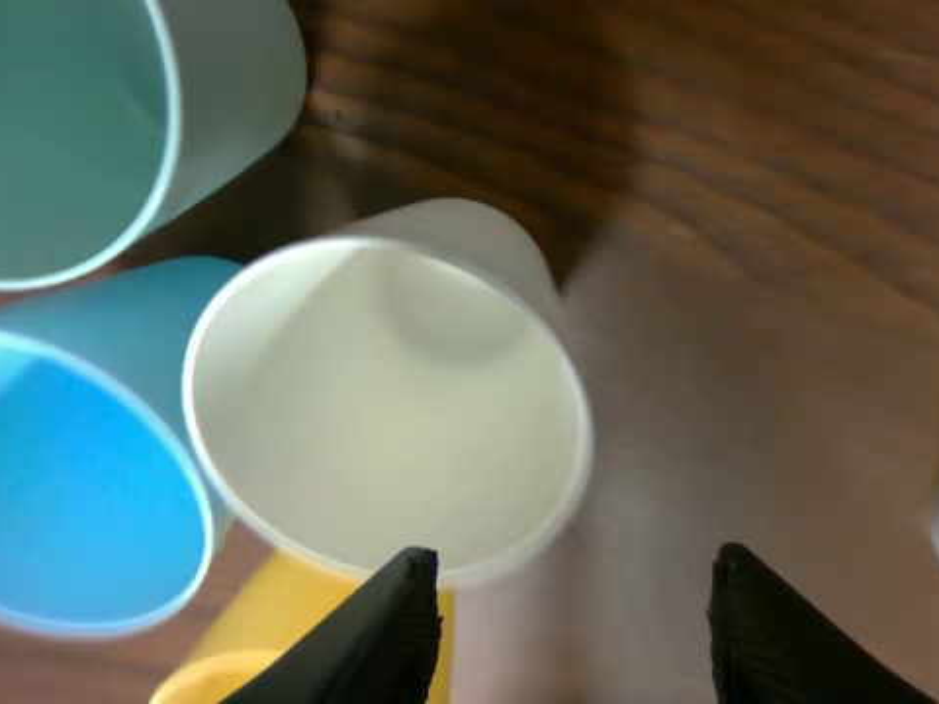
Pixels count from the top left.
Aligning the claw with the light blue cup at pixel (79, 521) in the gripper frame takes 12 centimeters to the left and 4 centimeters down.
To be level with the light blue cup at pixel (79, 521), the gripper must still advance 5 centimeters.
